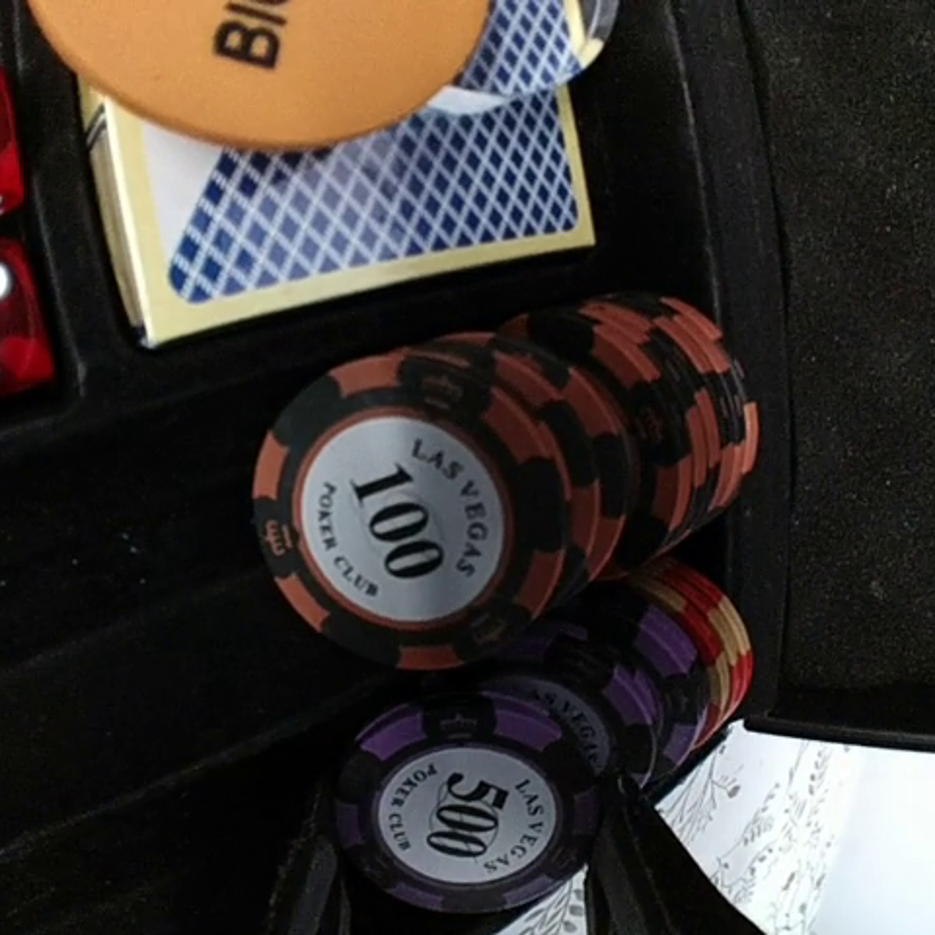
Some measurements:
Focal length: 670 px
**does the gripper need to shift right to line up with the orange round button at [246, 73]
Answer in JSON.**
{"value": false}

